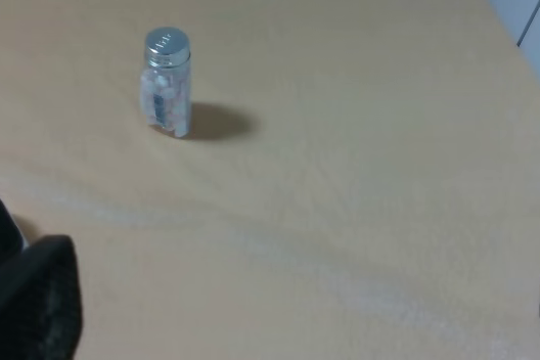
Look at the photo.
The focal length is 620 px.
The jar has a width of 36 mm.
